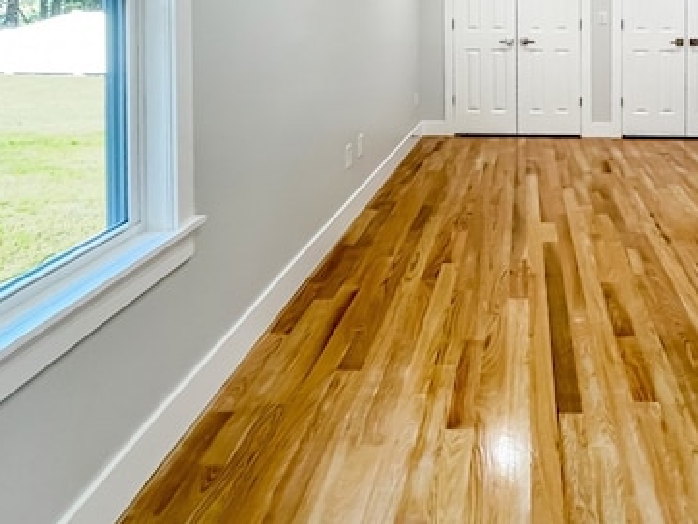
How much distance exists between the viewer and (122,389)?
2.16 m

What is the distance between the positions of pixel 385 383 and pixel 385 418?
0.86ft

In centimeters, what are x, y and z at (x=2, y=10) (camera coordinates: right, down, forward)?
(-68, -50, 178)

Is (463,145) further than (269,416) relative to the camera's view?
Yes

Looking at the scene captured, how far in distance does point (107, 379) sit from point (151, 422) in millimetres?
284

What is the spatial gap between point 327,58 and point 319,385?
2.15 meters

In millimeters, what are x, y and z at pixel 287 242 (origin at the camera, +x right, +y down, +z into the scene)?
(-256, -83, 3728)

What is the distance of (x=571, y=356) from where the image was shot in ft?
9.85

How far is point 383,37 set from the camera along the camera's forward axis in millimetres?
6289

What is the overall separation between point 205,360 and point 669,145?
622 centimetres

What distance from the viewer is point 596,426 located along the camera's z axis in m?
2.47

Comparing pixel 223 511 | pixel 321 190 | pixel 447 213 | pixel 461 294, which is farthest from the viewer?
pixel 447 213

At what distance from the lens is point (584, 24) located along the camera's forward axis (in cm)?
814

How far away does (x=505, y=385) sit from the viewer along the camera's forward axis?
9.14ft

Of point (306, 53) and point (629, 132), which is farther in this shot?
point (629, 132)

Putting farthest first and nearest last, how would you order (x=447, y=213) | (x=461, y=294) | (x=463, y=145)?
1. (x=463, y=145)
2. (x=447, y=213)
3. (x=461, y=294)

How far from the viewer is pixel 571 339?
3.17 metres

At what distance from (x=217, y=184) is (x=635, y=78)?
6.37m

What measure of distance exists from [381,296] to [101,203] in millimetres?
1687

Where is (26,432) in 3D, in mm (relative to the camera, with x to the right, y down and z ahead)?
(-602, 317, 1728)

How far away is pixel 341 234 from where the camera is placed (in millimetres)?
4796

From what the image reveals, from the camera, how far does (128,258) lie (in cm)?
219

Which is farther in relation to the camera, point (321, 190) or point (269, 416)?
point (321, 190)
